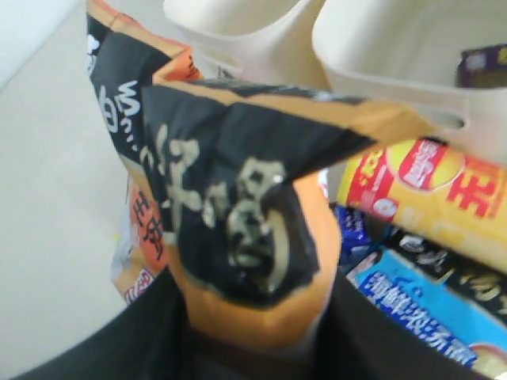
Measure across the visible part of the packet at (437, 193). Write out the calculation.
Physical size ~ 6.7 cm
Endpoints: (420, 234), (455, 151)
Size in the image = sqrt((455 - 420)**2 + (234 - 151)**2) = 90 px
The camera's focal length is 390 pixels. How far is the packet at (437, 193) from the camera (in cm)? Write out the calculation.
Depth = focal length * physical size / size in the image = 390 * 6.7 / 90 = 29.0 cm
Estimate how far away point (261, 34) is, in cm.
34.7
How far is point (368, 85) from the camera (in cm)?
27.7
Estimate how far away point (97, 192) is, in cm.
55.3
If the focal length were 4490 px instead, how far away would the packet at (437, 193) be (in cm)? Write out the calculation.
Depth = focal length * physical size / size in the image = 4490 * 6.7 / 90 = 334.3 cm
